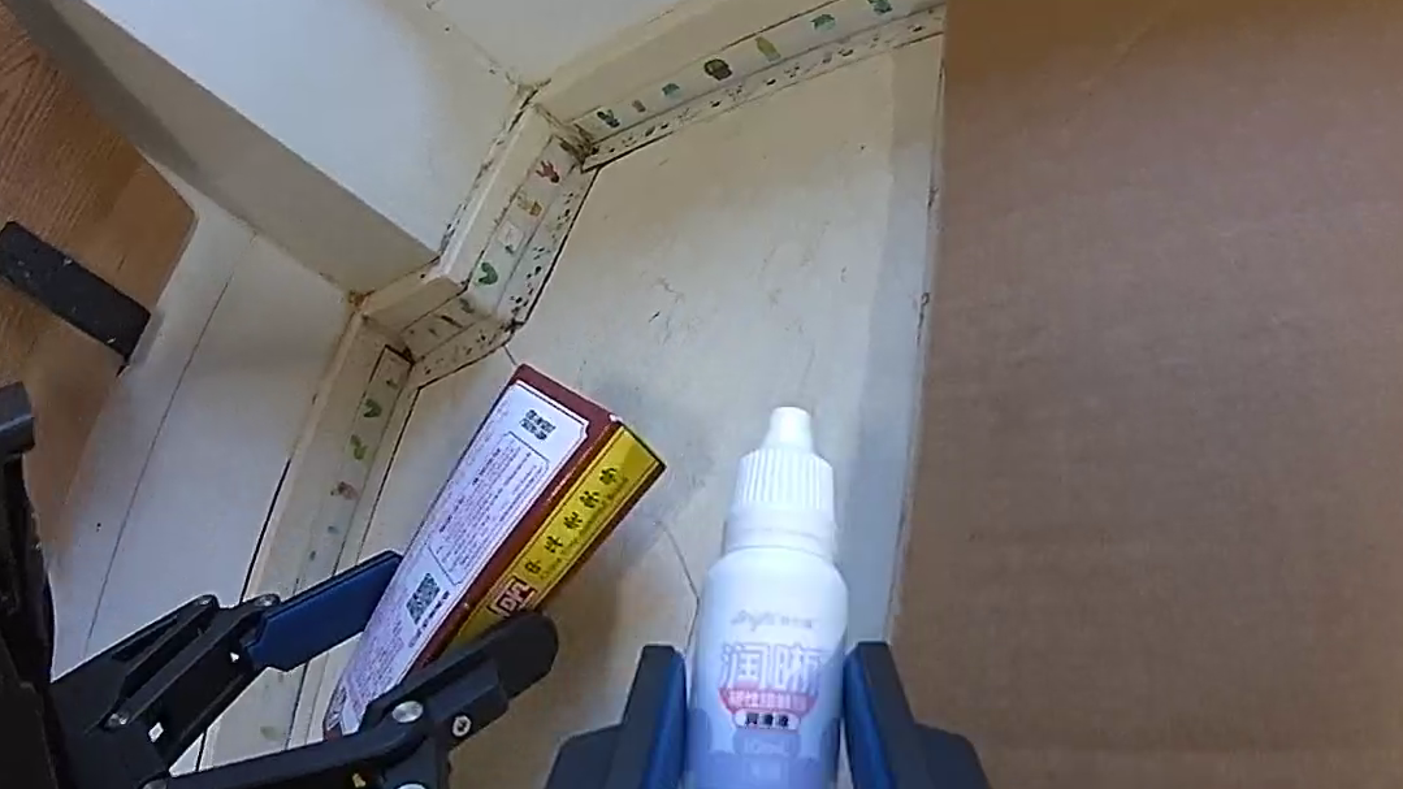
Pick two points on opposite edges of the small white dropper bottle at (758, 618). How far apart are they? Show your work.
Physical size ≈ 2.3 cm
Edge pixels: (696, 614), (846, 625)
Apparent size = √((846 − 696)² + (625 − 614)²) = 150 px
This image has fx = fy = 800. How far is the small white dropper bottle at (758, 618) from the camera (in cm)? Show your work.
Depth = focal length × physical size / apparent size = 800 × 2.3 / 150 = 12.3 cm
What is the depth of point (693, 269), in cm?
27.0
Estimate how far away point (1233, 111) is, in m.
0.158
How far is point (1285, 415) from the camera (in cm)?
12.7
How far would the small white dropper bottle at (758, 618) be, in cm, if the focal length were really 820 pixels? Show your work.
Depth = focal length × physical size / apparent size = 820 × 2.3 / 150 = 12.6 cm
